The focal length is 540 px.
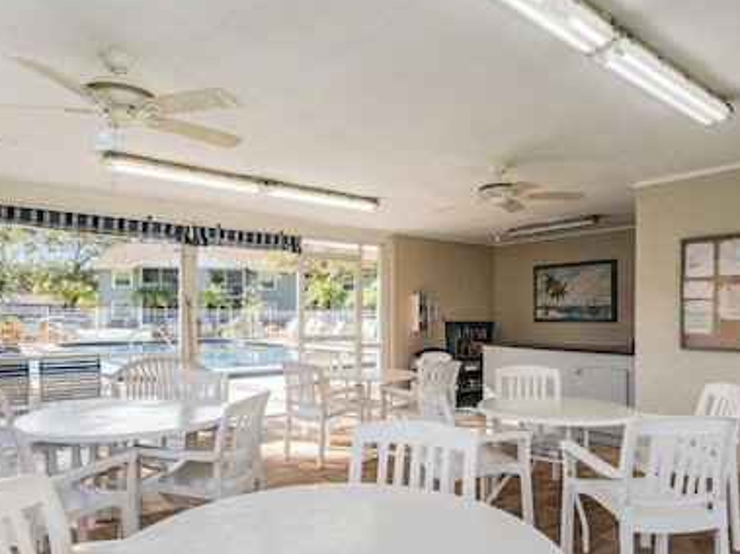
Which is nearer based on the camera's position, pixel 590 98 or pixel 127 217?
pixel 590 98

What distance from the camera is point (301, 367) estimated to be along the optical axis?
4654 mm

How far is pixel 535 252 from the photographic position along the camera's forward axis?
7960 millimetres

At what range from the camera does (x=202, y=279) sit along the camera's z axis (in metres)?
5.92

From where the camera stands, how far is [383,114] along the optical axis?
10.8ft

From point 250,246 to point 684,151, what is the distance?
4282mm

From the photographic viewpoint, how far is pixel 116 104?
8.41 feet

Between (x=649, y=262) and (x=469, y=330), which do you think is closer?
(x=649, y=262)

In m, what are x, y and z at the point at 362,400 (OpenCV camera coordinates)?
(-0.07, 1.20, 5.02)

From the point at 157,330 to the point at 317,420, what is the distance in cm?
232

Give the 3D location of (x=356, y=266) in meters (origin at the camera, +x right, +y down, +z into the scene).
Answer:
(-0.17, -0.11, 7.15)

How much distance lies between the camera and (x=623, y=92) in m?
2.92

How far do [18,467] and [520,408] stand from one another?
2.52 metres

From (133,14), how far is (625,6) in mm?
1941

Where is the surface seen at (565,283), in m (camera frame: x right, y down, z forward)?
(2.77, 0.12, 7.51)

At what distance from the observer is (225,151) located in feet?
13.3

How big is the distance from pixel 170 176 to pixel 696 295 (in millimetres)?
4267

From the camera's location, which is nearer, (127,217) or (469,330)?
(127,217)

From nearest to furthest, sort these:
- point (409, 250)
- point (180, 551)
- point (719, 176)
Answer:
point (180, 551)
point (719, 176)
point (409, 250)

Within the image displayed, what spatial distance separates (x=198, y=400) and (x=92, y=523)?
96cm

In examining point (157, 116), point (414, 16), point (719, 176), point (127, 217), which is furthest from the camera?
point (127, 217)

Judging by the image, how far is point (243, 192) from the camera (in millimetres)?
4963

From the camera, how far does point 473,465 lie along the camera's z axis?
159 centimetres
